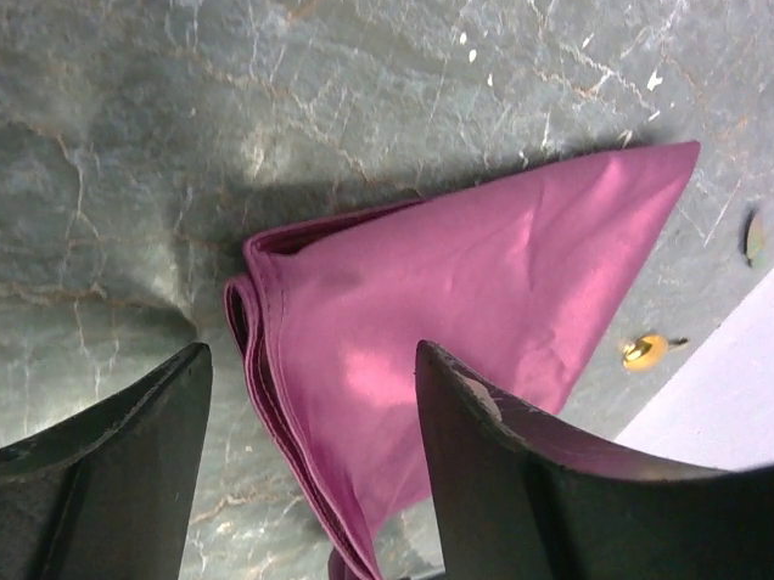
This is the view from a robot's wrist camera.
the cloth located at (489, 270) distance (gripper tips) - 0.09 m
